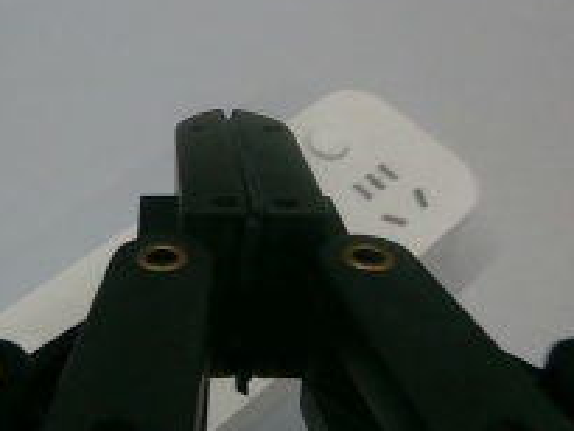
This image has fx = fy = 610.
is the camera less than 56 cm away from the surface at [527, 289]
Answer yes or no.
yes
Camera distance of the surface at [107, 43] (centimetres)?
about 28.6 cm
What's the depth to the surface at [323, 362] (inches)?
about 3.3 in
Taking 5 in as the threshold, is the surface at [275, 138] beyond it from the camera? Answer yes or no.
no
